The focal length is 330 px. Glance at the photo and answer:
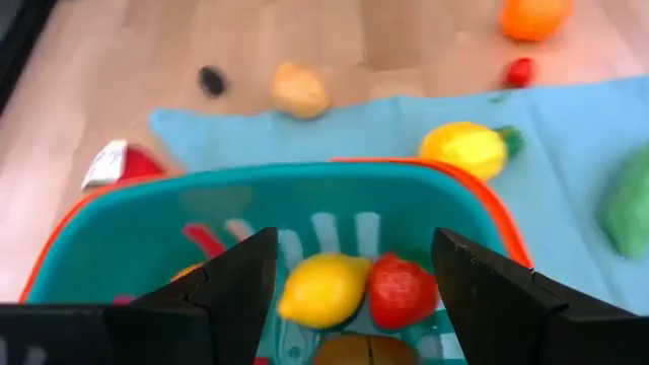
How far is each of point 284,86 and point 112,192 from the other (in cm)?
16.0

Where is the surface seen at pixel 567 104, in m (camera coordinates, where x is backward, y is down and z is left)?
(-0.270, -0.068, -0.200)

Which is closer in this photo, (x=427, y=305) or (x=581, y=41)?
(x=427, y=305)

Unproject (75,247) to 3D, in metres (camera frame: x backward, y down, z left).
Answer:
(-0.166, 0.031, 0.129)

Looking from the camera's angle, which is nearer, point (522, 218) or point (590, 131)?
point (522, 218)

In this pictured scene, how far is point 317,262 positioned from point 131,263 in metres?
0.11

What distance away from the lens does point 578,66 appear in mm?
292

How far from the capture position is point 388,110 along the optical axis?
288 millimetres

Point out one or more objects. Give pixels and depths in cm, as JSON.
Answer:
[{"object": "yellow lemon-like toy", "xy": [322, 289], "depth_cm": 19.1}]

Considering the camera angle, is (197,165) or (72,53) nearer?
(197,165)

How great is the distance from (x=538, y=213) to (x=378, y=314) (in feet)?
0.46

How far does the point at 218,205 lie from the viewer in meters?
0.18

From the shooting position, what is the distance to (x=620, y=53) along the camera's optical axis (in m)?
0.29

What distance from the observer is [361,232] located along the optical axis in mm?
207

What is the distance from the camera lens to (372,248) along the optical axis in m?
0.22

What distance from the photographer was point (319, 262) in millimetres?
203

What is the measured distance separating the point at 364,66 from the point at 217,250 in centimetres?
22.0

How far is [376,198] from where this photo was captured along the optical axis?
0.17 metres
